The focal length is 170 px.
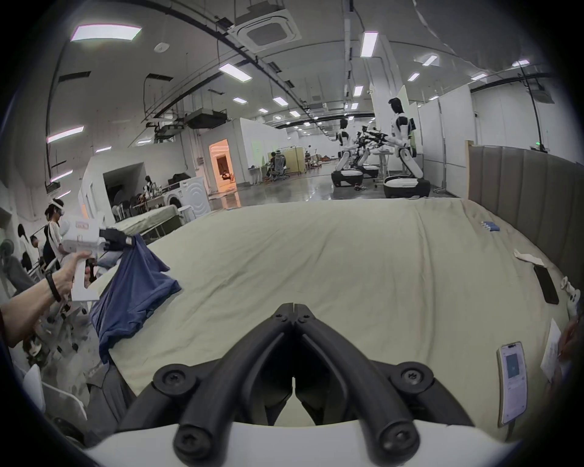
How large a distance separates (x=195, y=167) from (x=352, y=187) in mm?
6725

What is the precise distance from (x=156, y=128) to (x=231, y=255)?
26.440ft

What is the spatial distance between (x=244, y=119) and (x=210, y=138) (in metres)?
1.834

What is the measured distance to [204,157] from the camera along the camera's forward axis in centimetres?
716.0

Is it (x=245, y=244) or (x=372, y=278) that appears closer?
(x=372, y=278)

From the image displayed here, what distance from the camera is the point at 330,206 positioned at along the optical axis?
92.3cm

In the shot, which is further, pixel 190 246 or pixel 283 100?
pixel 283 100

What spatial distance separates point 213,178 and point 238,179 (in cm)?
134.0

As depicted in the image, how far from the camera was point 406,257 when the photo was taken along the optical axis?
391 mm

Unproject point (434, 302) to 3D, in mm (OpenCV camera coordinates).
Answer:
(276, 133, 243)

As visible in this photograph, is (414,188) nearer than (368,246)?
No

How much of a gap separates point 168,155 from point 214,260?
8.122 meters

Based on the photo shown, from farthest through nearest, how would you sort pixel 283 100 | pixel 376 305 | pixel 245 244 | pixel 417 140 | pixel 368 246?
pixel 283 100 > pixel 417 140 > pixel 245 244 > pixel 368 246 > pixel 376 305

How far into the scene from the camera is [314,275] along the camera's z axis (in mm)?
403

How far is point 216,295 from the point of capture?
14.88 inches

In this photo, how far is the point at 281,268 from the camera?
1.481 feet

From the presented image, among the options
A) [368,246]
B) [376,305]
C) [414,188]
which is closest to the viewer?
[376,305]

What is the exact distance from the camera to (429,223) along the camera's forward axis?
1.751 feet

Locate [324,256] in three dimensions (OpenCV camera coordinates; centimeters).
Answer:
(8.9, 6.3, 47.1)

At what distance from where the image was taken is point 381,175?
14.266ft

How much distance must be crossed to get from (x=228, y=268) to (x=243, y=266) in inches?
1.89

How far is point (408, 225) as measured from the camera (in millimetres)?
556

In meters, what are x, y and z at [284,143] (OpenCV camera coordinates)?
(-0.373, -4.397, 7.730)
